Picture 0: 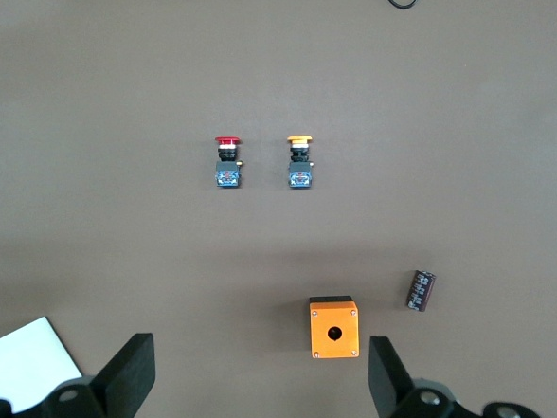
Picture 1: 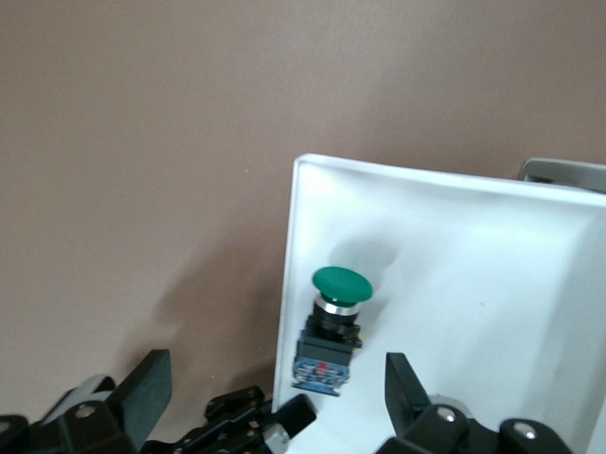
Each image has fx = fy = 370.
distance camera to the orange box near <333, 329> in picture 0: 0.565 metres.
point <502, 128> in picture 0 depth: 0.577 metres.
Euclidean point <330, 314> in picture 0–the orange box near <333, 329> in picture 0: 0.029 metres.
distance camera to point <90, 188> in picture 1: 0.341 metres.
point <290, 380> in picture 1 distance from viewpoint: 0.284 metres.
